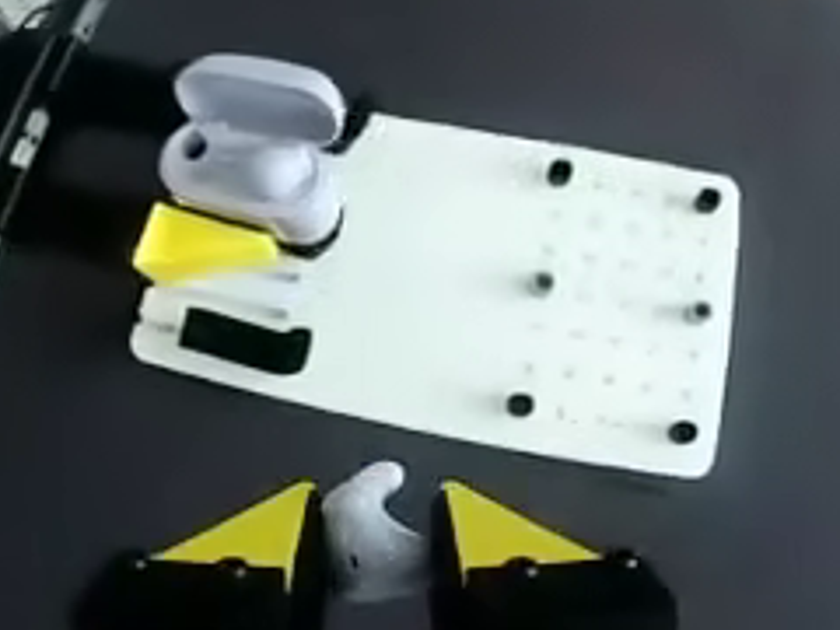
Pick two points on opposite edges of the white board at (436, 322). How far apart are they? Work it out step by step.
True size ≈ 15.8 cm
Opposite edges: (418, 430), (470, 130)
Apparent size = √((470 - 418)² + (430 - 130)²) = 304 px
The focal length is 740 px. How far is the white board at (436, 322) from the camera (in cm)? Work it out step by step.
Distance = focal length · true size / apparent size = 740 · 15.8 / 304 = 38.5 cm
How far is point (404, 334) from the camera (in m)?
0.357
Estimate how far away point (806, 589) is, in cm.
29.8
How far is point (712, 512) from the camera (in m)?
0.319
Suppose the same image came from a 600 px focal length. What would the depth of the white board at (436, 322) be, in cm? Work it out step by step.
Distance = focal length · true size / apparent size = 600 · 15.8 / 304 = 31.2 cm
